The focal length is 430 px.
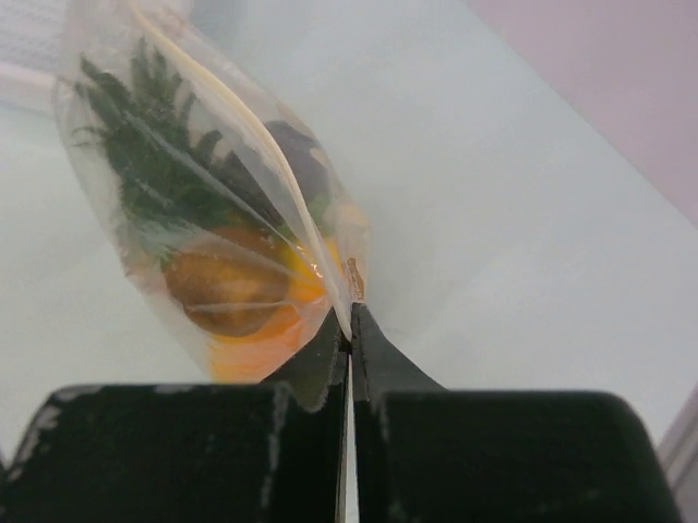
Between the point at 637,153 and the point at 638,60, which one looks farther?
the point at 637,153

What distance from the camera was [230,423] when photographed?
0.033 m

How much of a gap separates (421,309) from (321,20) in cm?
39.0

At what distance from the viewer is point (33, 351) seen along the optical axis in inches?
13.76

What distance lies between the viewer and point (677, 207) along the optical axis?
0.523m

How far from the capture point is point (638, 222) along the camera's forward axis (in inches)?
21.32

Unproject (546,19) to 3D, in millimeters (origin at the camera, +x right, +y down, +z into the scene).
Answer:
(237, -289, 512)

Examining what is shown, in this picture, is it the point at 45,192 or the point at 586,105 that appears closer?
the point at 45,192

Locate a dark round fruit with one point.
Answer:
(289,153)

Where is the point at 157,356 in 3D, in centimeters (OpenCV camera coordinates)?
(-16.7, 8.5, 36.7)

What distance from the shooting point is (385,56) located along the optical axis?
1.796 ft

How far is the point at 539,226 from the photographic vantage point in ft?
1.651

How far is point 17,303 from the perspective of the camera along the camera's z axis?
0.360 meters

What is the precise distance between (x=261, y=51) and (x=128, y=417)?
546mm

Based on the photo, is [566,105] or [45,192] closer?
[45,192]

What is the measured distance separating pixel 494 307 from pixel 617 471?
44.2 centimetres

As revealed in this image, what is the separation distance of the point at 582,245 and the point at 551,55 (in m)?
0.243

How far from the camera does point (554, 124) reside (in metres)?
0.569
